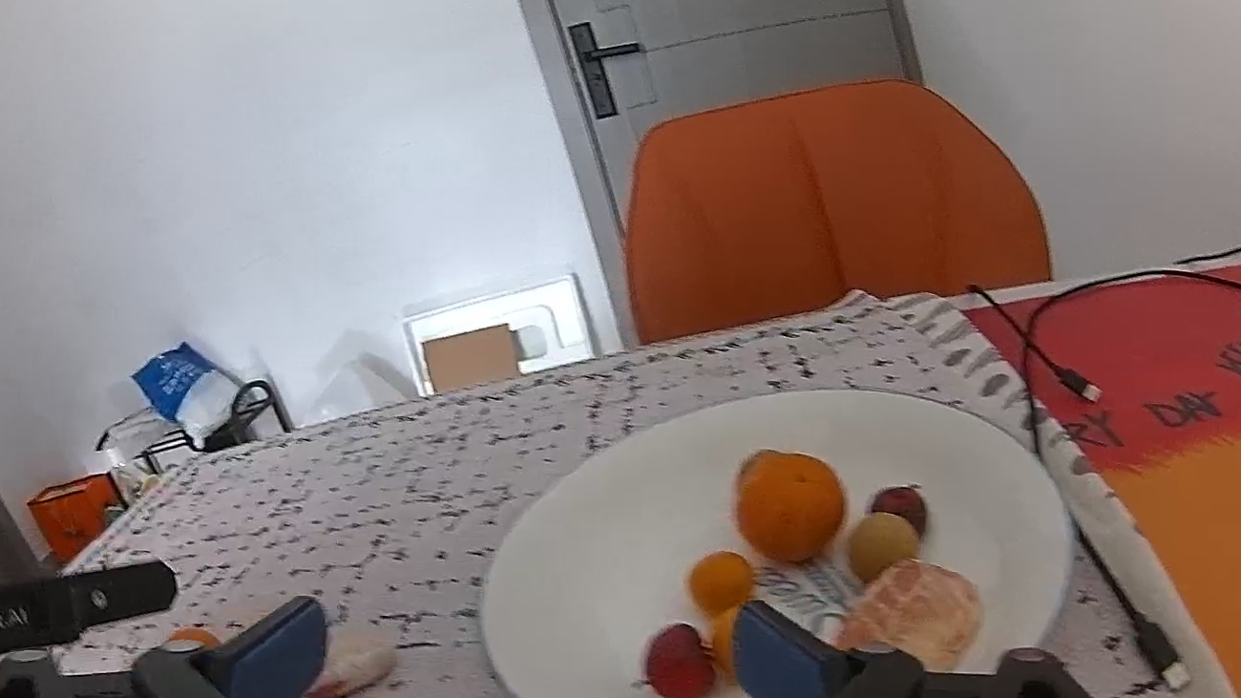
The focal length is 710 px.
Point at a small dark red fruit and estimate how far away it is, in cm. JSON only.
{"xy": [677, 666], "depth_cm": 20.7}
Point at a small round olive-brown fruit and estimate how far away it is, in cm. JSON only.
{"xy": [884, 540], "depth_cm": 21.6}
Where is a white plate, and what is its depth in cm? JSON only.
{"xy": [587, 575], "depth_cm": 27.3}
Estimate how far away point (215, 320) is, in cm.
195.0
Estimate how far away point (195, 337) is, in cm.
198.6
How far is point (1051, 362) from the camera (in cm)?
30.8
